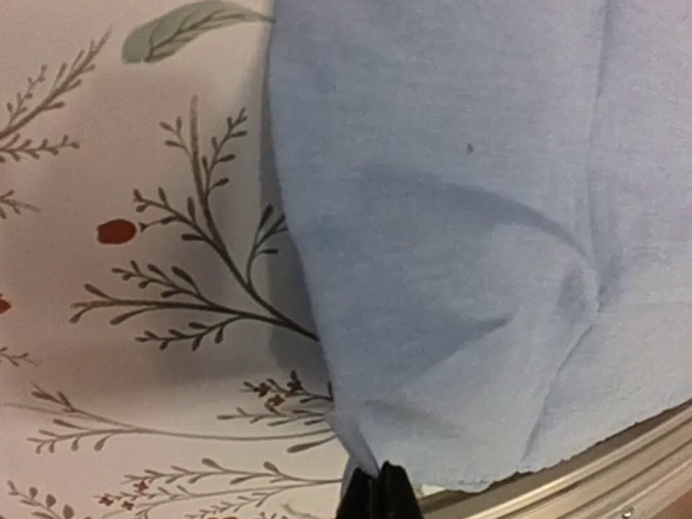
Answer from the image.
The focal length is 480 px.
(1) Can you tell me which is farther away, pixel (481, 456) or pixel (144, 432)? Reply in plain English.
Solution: Pixel (481, 456) is further.
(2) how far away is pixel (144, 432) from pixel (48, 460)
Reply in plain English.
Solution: It comes to 32 mm.
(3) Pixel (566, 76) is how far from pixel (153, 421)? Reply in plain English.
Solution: Roughly 146 mm.
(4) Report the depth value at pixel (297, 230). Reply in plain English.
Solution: Looks like 108 mm.
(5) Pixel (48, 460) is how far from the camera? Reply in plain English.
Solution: Somewhere near 110 mm.
